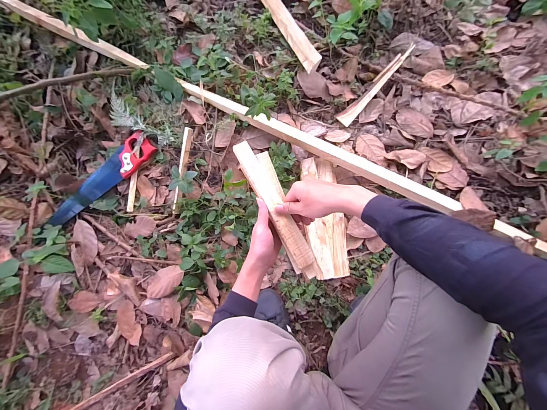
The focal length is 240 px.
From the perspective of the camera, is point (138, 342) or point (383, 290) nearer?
point (383, 290)

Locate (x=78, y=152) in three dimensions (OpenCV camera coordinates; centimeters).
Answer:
(-63.6, -17.1, 77.7)

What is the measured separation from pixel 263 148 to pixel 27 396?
956mm

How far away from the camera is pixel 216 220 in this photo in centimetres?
71.0

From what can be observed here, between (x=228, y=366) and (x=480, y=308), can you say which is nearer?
(x=228, y=366)

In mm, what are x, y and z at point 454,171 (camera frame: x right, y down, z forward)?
(521, -96, 683)

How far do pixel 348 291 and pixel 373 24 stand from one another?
81.3 centimetres

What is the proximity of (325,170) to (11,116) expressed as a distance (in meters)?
1.090

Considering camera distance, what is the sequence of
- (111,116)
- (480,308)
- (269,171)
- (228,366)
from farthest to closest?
1. (111,116)
2. (269,171)
3. (480,308)
4. (228,366)

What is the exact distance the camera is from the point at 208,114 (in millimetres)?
736

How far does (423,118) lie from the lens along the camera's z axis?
731mm

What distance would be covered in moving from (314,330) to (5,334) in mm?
852

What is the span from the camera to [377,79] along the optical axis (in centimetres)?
74.6

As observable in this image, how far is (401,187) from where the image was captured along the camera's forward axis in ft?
2.064

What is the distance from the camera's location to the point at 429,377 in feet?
1.128

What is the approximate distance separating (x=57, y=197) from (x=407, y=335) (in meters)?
0.998

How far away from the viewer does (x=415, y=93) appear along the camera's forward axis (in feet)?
2.466

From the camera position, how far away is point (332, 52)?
770 millimetres

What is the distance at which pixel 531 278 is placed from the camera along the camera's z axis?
0.234 meters

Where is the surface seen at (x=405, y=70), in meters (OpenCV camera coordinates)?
(0.426, -0.434, 0.767)

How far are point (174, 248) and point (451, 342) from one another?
2.189 feet

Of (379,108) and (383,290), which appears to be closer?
(383,290)

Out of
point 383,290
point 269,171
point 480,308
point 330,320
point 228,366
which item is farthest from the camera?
point 330,320
